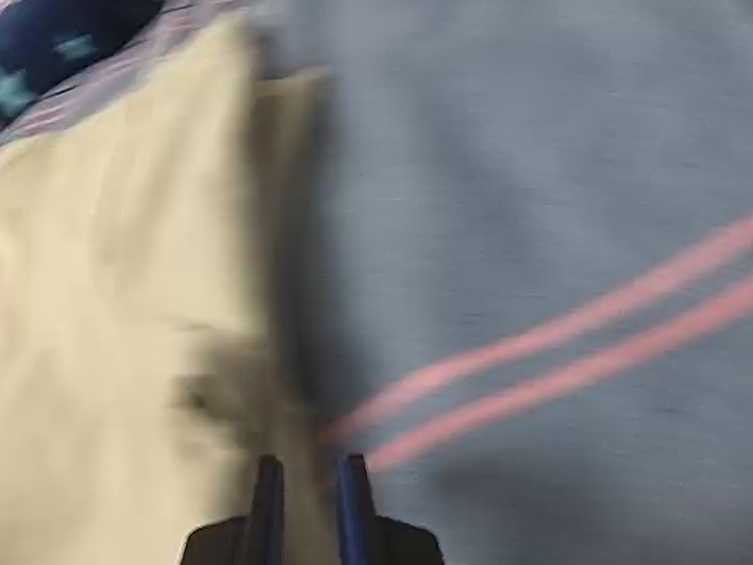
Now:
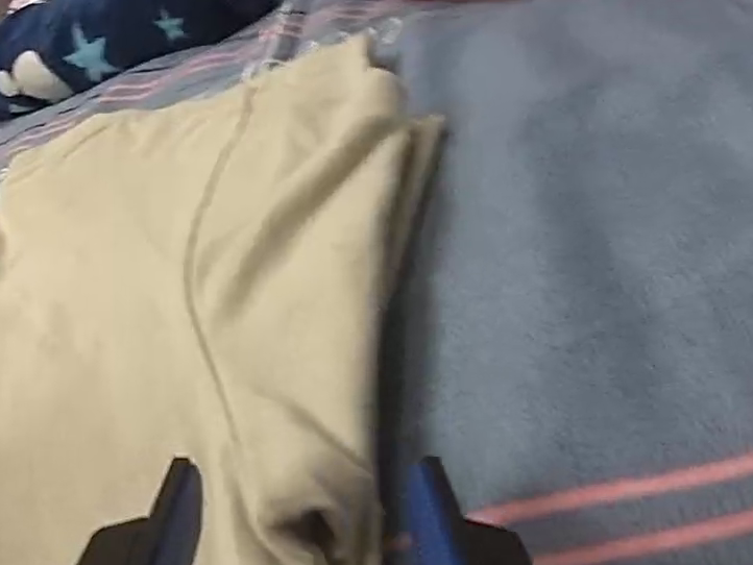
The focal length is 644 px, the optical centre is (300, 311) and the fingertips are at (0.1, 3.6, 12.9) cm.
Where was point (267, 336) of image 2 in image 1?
[182, 296]
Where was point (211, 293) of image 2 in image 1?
[131, 275]
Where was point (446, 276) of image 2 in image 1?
[337, 201]
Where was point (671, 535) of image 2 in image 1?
[566, 373]
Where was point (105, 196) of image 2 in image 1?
[33, 219]
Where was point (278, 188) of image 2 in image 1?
[169, 172]
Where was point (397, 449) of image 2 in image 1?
[313, 354]
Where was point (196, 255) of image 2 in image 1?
[117, 247]
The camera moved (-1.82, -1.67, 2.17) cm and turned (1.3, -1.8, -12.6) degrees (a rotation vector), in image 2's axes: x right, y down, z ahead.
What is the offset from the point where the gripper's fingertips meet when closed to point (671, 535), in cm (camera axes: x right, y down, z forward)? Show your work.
In image 1: (566, 373)
Lens distortion: too large to triangulate
Estimated depth ≈ 11.3 cm
Right of the camera ≈ 7.8 cm
Down from the camera ≈ 4.7 cm
From the fingertips = (right, down, depth) − fingertips = (7.8, 4.7, 11.3) − (0.1, 3.6, 12.9) = (7.7, 1.1, -1.6) cm
Between the fingers? no
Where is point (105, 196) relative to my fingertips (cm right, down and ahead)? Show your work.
In image 1: (33, 219)
Lens distortion: too large to triangulate
Estimated depth ≈ 30.9 cm
Right of the camera ≈ -9.8 cm
Down from the camera ≈ -5.8 cm
From the fingertips = (right, down, depth) − fingertips = (-9.8, -5.8, 30.9) − (0.1, 3.6, 12.9) = (-9.9, -9.4, 18.0) cm
Between the fingers? no
